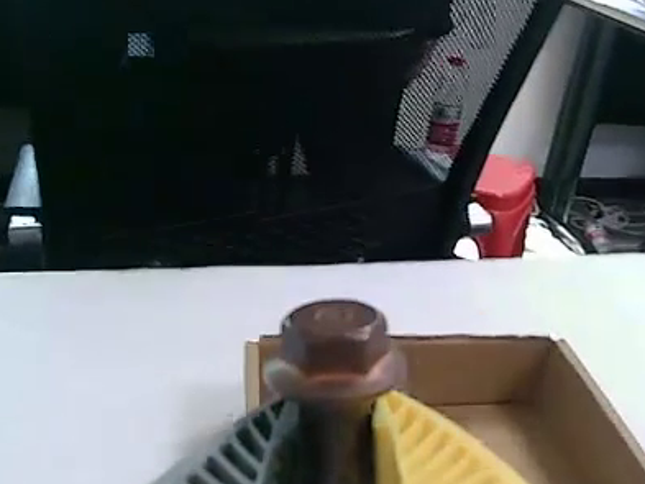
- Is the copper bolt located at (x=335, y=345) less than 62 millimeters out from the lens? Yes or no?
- no
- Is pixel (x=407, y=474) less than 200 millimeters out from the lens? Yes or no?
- yes
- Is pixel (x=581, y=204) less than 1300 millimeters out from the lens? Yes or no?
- no
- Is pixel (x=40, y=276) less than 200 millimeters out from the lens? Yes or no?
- no
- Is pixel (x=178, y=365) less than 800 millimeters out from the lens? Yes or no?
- yes
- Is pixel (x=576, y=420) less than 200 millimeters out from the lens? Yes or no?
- no
